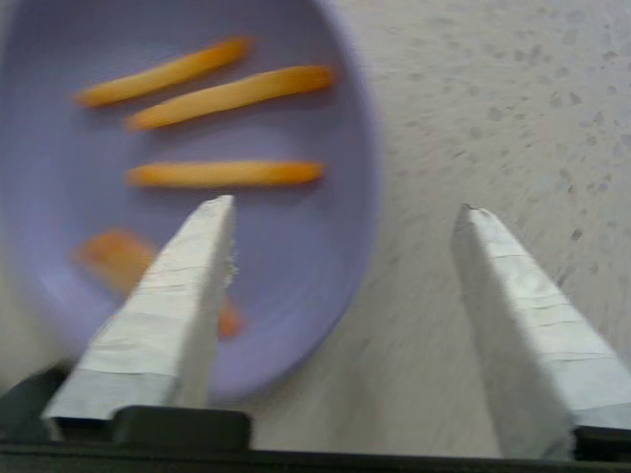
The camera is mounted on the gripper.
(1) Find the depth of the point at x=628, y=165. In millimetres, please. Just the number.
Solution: 144
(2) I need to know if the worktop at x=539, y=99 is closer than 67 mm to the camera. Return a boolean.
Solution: false
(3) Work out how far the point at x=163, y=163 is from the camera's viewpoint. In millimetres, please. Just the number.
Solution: 197
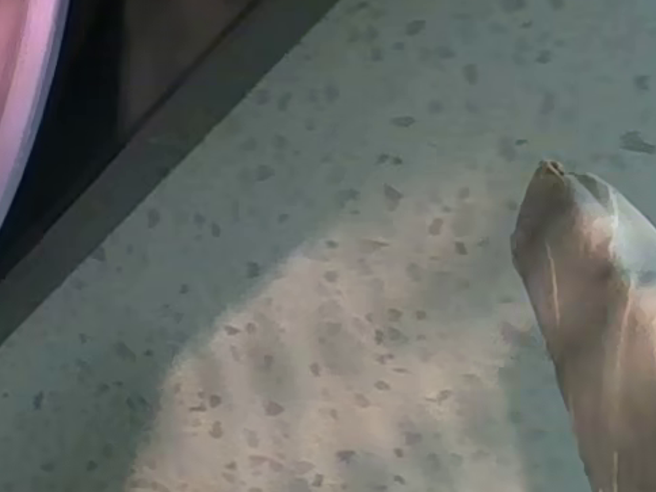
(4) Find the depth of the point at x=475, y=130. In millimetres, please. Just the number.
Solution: 168
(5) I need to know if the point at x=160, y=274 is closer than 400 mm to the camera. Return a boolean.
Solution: true
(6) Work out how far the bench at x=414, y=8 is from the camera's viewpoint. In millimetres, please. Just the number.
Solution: 167
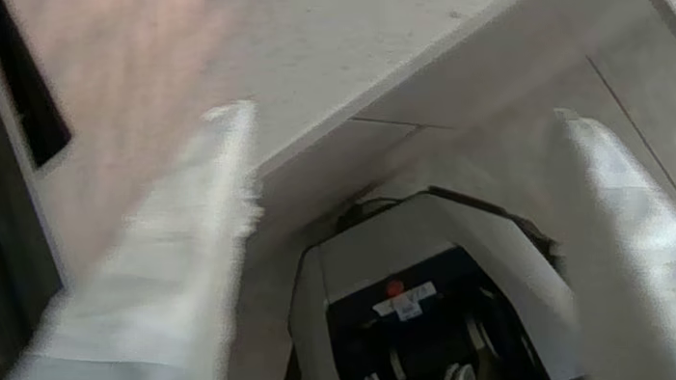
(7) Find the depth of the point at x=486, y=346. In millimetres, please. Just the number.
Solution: 988
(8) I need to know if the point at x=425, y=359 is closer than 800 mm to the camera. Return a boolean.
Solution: false
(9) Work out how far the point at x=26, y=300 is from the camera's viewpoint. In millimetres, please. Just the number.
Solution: 451
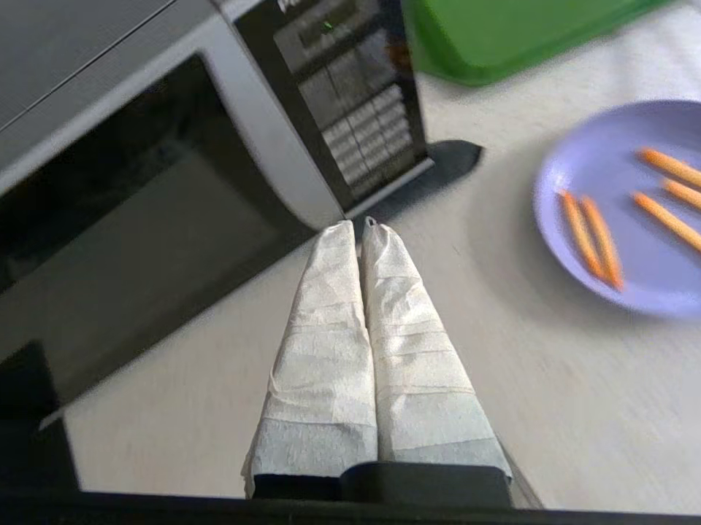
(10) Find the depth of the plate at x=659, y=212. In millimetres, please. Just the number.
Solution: 425
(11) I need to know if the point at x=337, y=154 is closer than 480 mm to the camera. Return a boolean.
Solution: true
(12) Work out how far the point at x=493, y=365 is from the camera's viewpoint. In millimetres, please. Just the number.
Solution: 415
